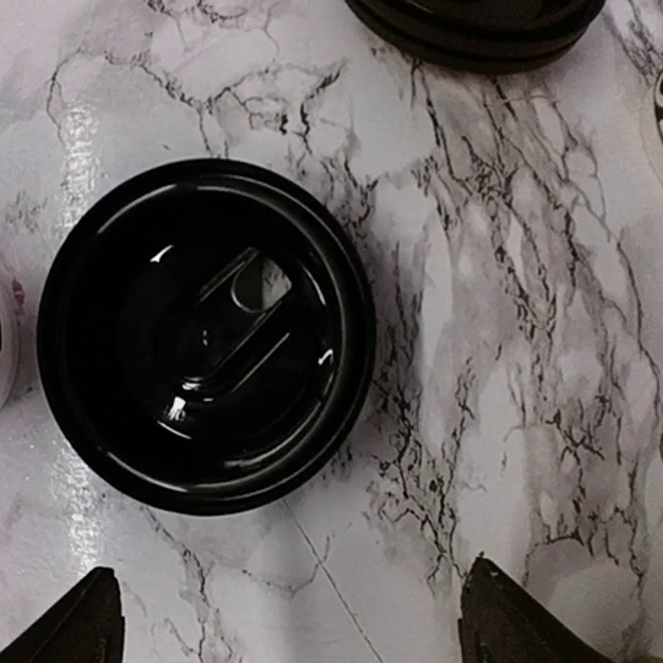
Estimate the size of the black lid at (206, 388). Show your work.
Physical size ≈ 8.9 cm
Opposite edges: (206, 159), (206, 513)
Size in the image = 513 − 159 = 354 px
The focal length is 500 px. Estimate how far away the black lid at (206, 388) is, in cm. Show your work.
Distance from the camera = focal length × physical size / size in the image = 500 × 8.9 / 354 = 12.6 cm
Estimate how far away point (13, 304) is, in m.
0.146
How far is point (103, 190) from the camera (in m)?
0.145
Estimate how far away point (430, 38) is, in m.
0.117
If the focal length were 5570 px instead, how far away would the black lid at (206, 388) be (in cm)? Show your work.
Distance from the camera = focal length × physical size / size in the image = 5570 × 8.9 / 354 = 140.0 cm
